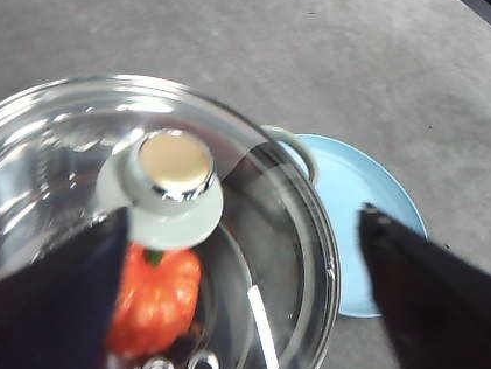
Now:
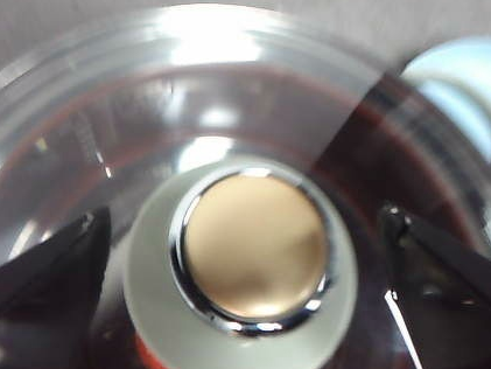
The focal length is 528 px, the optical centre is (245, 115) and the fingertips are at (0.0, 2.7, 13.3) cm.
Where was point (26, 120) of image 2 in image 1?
[16, 129]
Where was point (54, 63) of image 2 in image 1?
[39, 94]
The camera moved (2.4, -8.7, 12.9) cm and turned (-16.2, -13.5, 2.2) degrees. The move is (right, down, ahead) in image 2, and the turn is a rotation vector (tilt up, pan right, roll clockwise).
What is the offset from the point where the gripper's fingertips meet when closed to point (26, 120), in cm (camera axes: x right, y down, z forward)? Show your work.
Match in image 1: (16, 129)
Lens distortion: small
Without the rotation = (16, 129) rotated by (16.2, 13.5, -2.2) degrees = (146, -13)
Parallax in y = -13 - 120 = -133 px
Pixels from centre = -13 - 115 = -128 px
Depth = (focal length * move down - pixels from centre * move ahead) / parallax = (528 * (-8.7) - (-128) * 12.9) / (-133) = (-4593.6 - (-1651.2)) / (-133) = -2942.4 / (-133) = 22.1 cm
Right of the camera = (x - centre x) * depth / focal length = (26 - 245) * 22.1 / 528 = -9.2 cm
Down from the camera = (y - centre y) * depth / focal length = (120 - 115) * 22.1 / 528 = 0.2 cm
Offset = (right, down, depth) - fingertips = (-9.2, 0.2, 22.1) - (0.0, 2.7, 13.3) = (-9.2, -2.5, 8.8) cm
If I closed now, would that point be between the fingertips? no
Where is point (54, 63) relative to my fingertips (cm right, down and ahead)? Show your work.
Match in image 1: (39, 94)
Lens distortion: small
Without the rotation = (39, 94) rotated by (16.2, 13.5, -2.2) degrees = (163, -50)
Parallax in y = -50 - 63 = -113 px
Pixels from centre = -50 - 115 = -165 px
Depth = (focal length * move down - pixels from centre * move ahead) / parallax = (528 * (-8.7) - (-165) * 12.9) / (-113) = (-4593.6 - (-2128.5)) / (-113) = -2465.1 / (-113) = 21.8 cm
Right of the camera = (x - centre x) * depth / focal length = (54 - 245) * 21.8 / 528 = -7.9 cm
Down from the camera = (y - centre y) * depth / focal length = (63 - 115) * 21.8 / 528 = -2.1 cm
Offset = (right, down, depth) - fingertips = (-7.9, -2.1, 21.8) - (0.0, 2.7, 13.3) = (-7.9, -4.8, 8.5) cm
If I closed now, would that point be between the fingertips? no
